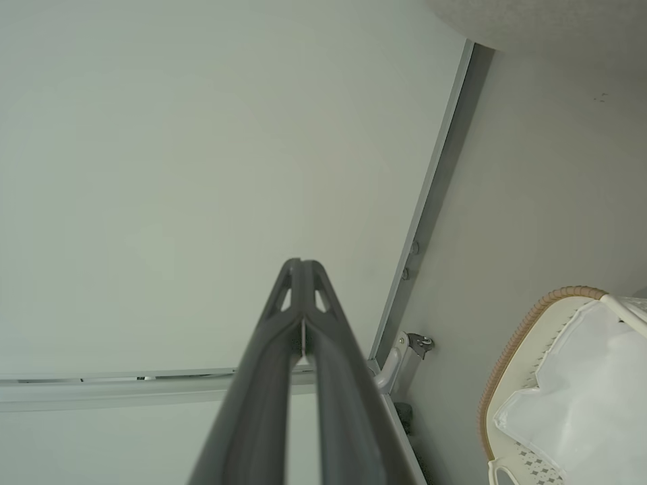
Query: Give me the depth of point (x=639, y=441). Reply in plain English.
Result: Roughly 38.0 cm from the viewpoint.
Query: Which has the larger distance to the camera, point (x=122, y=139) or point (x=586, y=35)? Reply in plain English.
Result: Point (x=122, y=139), it's more distant.
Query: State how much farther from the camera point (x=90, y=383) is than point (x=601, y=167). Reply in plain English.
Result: Depth difference is 34.2 cm.
